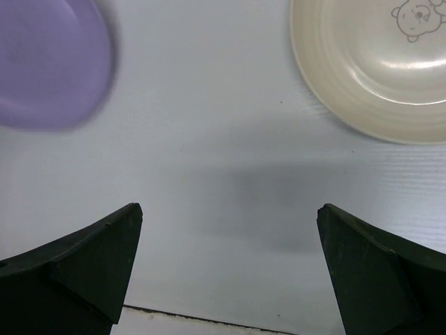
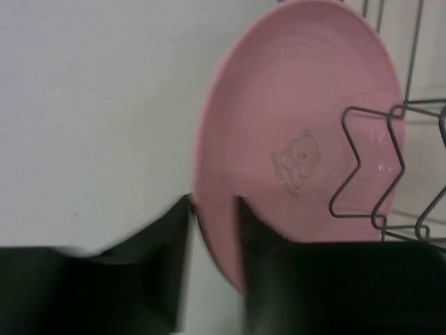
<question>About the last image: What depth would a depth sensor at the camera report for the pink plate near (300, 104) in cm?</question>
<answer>18.1 cm</answer>
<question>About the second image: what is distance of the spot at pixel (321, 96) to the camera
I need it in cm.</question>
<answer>18.8 cm</answer>
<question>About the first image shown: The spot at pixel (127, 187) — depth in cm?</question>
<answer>35.8 cm</answer>
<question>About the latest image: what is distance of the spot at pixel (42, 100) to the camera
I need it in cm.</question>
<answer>24.4 cm</answer>
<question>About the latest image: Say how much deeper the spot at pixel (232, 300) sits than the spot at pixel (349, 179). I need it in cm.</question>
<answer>21.1 cm</answer>
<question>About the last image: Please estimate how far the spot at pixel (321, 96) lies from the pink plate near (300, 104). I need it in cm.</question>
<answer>2.0 cm</answer>
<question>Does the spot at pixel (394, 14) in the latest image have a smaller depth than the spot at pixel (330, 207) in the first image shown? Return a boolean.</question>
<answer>False</answer>
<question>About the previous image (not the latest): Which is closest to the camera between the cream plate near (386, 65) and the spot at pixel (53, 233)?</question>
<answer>The cream plate near (386, 65)</answer>
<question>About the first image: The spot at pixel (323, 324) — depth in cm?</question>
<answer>28.9 cm</answer>
